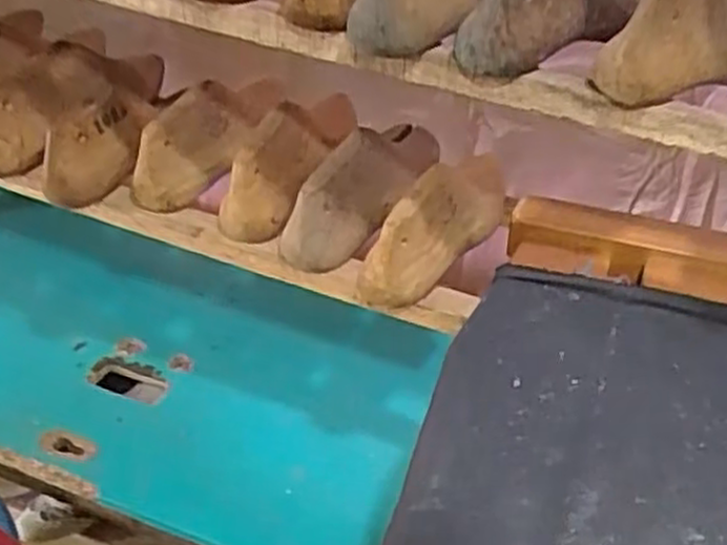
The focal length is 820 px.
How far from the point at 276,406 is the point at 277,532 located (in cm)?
16.9

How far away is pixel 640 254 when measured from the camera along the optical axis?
0.681 metres

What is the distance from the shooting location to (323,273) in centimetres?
70.1

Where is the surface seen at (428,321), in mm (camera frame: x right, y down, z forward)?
(53, 41, 674)

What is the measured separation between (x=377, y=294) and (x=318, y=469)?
270mm

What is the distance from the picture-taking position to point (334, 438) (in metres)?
0.882

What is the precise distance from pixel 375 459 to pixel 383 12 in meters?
0.483

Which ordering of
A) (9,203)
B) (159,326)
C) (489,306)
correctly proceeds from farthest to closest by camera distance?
(9,203)
(159,326)
(489,306)

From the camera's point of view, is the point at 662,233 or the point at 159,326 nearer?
the point at 662,233

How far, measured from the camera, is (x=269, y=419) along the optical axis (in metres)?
0.908

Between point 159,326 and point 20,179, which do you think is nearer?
point 20,179

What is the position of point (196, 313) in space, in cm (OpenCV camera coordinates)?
(-20.2, 5.2, 103.3)

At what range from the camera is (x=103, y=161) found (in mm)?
752

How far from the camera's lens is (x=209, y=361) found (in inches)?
37.62

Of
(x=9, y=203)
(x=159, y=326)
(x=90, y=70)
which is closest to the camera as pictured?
(x=90, y=70)

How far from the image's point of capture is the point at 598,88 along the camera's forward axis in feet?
1.681

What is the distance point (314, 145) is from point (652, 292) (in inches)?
13.45

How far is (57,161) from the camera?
747 mm

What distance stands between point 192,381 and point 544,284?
45.6 centimetres

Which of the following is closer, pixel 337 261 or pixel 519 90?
pixel 519 90

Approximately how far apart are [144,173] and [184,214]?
0.047 m

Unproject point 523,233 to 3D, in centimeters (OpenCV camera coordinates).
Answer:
(13.9, -3.4, 71.1)

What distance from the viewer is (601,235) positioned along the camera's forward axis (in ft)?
2.283
